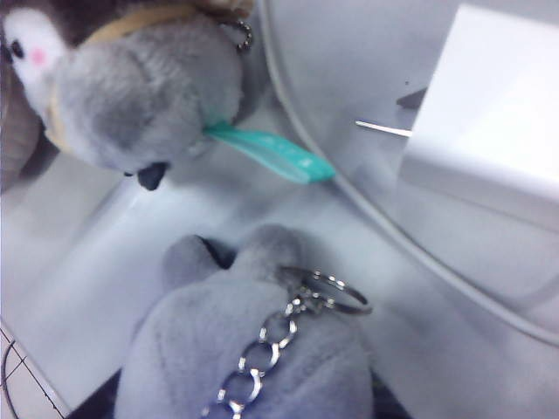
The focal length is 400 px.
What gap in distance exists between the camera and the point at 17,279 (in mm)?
149

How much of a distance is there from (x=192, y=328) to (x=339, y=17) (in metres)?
0.10

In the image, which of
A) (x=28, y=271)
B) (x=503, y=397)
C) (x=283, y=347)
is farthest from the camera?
(x=28, y=271)

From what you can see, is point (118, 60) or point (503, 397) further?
point (503, 397)

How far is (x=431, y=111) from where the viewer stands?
77 mm

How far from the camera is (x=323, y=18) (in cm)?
12.8

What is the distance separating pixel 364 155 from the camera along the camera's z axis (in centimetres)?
12.2

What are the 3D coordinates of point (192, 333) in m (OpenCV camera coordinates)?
(-0.017, 0.023, 0.073)

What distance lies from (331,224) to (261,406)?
0.07 meters

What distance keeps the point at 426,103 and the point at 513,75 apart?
16 mm

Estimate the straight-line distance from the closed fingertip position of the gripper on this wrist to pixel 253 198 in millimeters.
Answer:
52

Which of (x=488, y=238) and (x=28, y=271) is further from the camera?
(x=28, y=271)

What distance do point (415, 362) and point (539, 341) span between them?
33 millimetres

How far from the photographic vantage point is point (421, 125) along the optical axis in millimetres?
77

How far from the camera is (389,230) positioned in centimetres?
11.7

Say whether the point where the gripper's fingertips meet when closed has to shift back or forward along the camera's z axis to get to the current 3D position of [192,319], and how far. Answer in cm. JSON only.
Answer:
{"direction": "back", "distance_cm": 2.1}

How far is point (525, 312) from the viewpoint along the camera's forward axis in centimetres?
10.9

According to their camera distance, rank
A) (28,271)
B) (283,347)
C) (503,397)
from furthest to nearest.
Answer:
(28,271) > (503,397) > (283,347)

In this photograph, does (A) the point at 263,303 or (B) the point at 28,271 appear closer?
(A) the point at 263,303

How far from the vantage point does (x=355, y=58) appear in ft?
0.41

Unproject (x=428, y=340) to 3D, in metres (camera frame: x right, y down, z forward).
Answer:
(0.041, 0.038, 0.114)

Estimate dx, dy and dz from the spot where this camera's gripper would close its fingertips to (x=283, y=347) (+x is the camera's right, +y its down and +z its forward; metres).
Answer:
(0.009, -0.012, -0.025)

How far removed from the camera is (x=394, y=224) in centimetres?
11.8

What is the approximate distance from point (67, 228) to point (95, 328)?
0.04 m

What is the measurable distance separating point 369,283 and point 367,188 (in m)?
0.03

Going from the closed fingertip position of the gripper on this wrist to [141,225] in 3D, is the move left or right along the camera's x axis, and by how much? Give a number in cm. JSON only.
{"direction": "left", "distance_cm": 4.1}

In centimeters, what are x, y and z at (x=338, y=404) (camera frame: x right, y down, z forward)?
(0.9, 3.3, 6.7)
